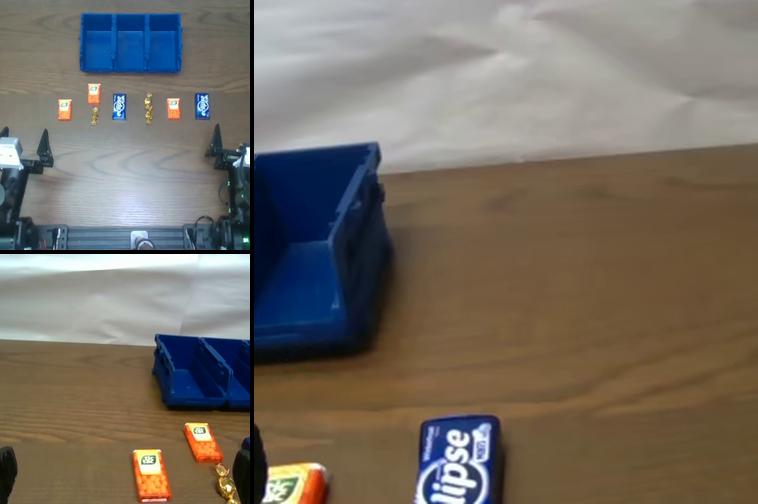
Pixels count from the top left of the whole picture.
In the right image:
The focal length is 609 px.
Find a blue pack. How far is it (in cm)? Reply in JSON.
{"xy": [456, 493], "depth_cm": 25.2}
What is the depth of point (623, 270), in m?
0.445
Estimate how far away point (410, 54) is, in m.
0.553
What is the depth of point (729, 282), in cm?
42.5
